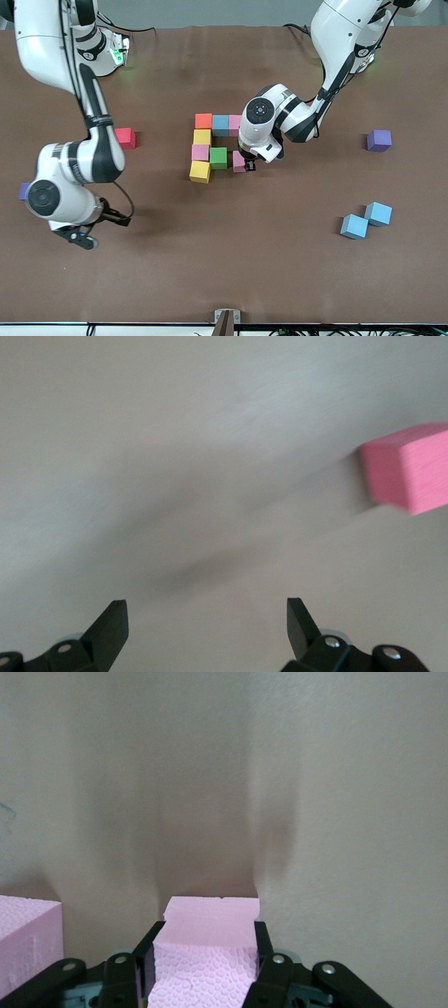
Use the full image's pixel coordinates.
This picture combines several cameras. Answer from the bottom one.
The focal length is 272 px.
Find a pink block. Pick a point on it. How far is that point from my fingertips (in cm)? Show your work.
Where the fingertips would meet: pixel (209, 945), depth ≈ 16.4 cm
Pink block: pixel (210, 952), depth ≈ 12.8 cm
Forward = object depth − fingertip depth = 12.8 − 16.4 = -3.6 cm
Right of the fingertips ≈ 0.3 cm
Down from the fingertips ≈ -1.0 cm
Total distance = √(forward² + right² + down²) = √((-3.6)² + 0.3² + (-1.0)²) = 3.7 cm
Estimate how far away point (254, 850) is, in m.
0.179
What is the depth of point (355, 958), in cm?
19.1
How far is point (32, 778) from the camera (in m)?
0.177
